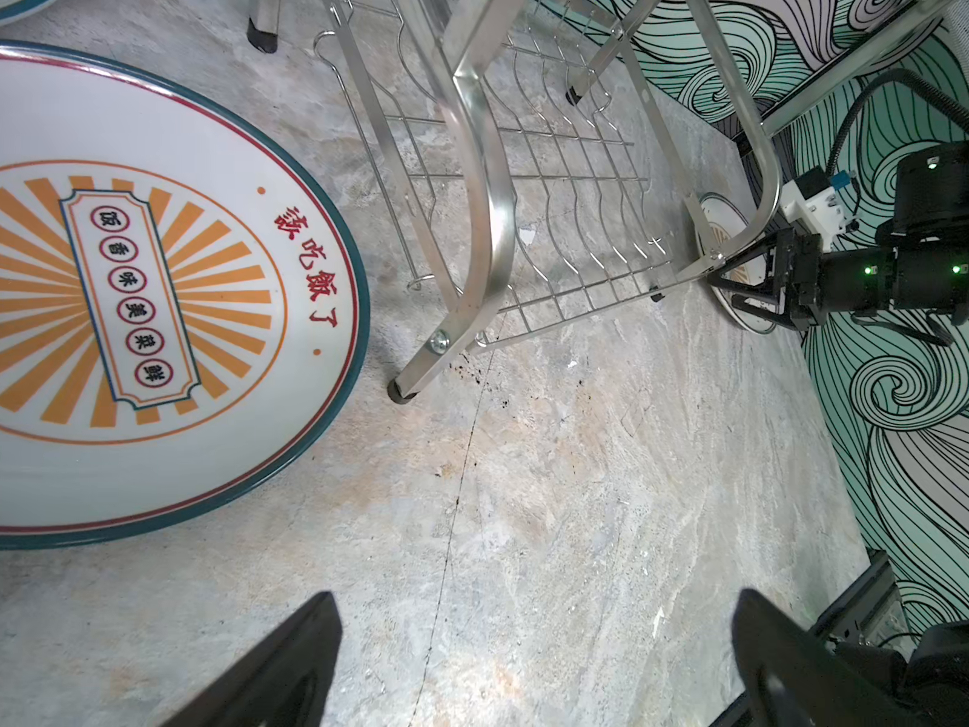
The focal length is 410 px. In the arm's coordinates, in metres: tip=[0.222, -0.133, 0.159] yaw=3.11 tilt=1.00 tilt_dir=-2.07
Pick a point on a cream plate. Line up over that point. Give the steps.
Cream plate: at (166, 304)
Spot straight below the gripper: (360, 580)
Error right in the image ≈ -0.106 m
Error up in the image ≈ 0.114 m
Image right, in the arm's axes = (cos(yaw), sin(yaw)) = (cos(3.11), sin(3.11)) = (-1.000, 0.032)
Image up, in the arm's axes = (-sin(yaw), cos(yaw)) = (-0.032, -1.000)
Move = error right · image right + error up · image up = -0.106 · (-1.000, 0.032) + 0.114 · (-0.032, -1.000) = (0.102, -0.117) m
New position = tip + move = (0.222, -0.133) + (0.102, -0.117) = (0.324, -0.250) m
Length of the move = √(0.102² + (-0.117)²) = 0.155 m
Lined up already (within 0.02 m)? 0.155 ≥ 0.02, so no
